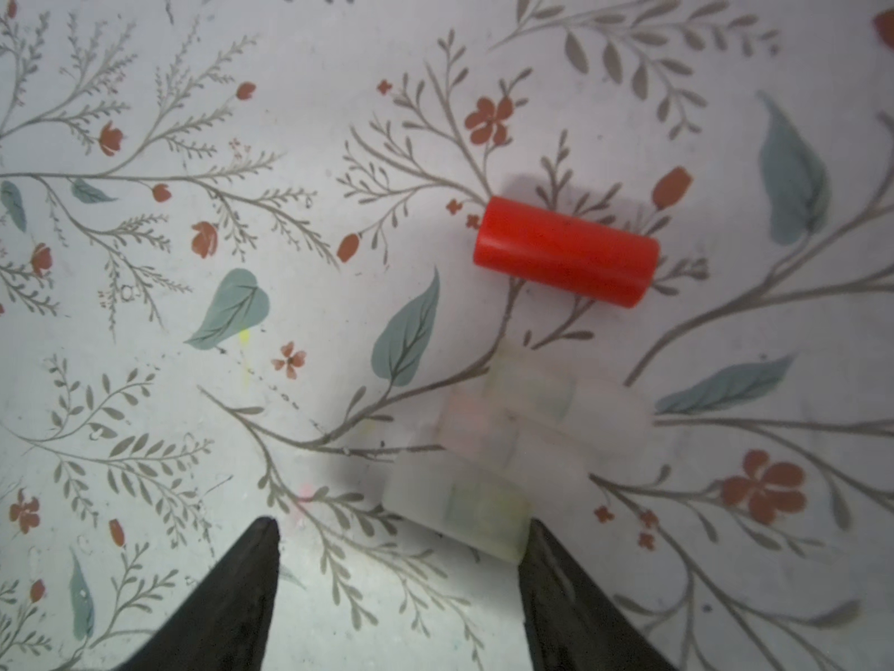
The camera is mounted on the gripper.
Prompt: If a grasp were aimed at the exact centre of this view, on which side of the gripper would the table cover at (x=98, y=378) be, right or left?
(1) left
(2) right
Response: (1) left

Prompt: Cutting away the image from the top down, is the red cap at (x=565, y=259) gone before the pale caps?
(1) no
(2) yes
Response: (2) yes

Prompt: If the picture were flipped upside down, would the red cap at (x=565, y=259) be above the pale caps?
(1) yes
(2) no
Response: (2) no

